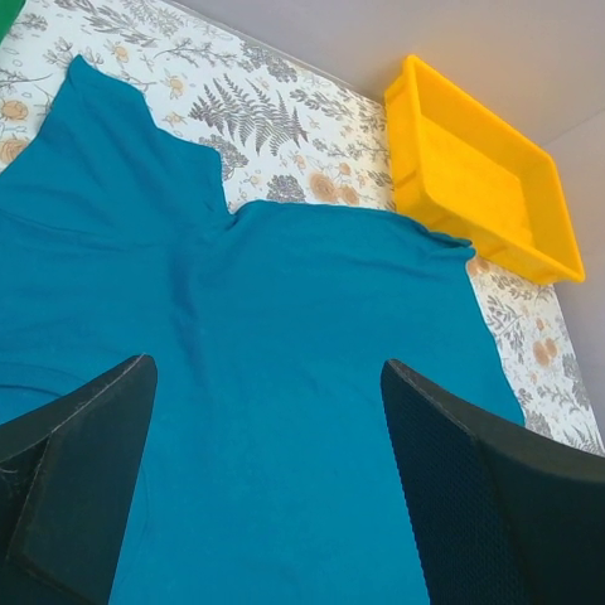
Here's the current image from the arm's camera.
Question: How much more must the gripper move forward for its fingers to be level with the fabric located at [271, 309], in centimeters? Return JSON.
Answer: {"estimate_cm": 21.0}

